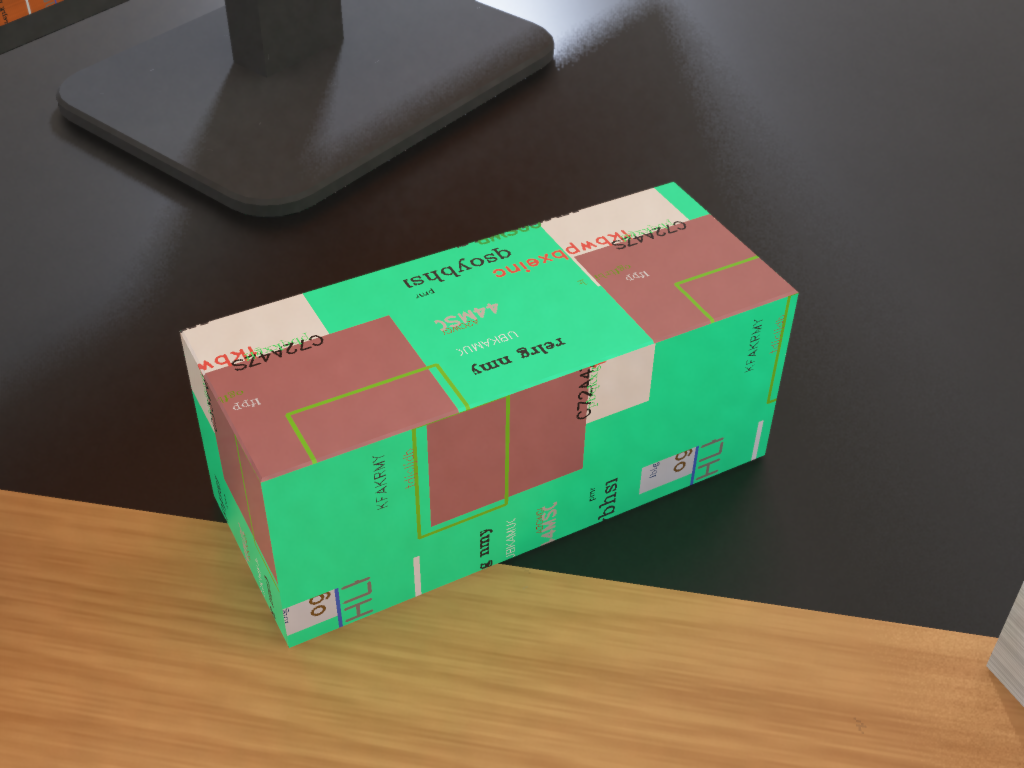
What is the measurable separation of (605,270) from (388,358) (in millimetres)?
81

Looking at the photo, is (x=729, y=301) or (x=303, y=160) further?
(x=303, y=160)

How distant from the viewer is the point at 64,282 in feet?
1.749

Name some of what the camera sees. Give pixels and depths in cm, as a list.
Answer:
- box [484, 401]: 37.1 cm

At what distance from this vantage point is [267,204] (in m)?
0.563

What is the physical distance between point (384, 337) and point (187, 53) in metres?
0.339

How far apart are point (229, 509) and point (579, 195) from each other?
0.245 metres

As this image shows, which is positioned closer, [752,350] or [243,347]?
[243,347]

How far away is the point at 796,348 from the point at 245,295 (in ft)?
0.742

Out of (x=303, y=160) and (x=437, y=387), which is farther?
(x=303, y=160)

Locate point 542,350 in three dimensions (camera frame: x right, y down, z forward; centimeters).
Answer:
(0.9, -1.0, 38.7)

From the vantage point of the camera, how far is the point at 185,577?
0.417 m

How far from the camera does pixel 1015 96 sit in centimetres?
66.0

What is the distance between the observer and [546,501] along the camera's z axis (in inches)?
16.31

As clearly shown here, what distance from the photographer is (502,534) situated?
41.4 centimetres

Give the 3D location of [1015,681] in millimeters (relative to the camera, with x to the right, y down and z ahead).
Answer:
(152, 90, 384)

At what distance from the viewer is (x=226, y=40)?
672 mm

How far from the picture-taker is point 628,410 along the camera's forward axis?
15.98 inches
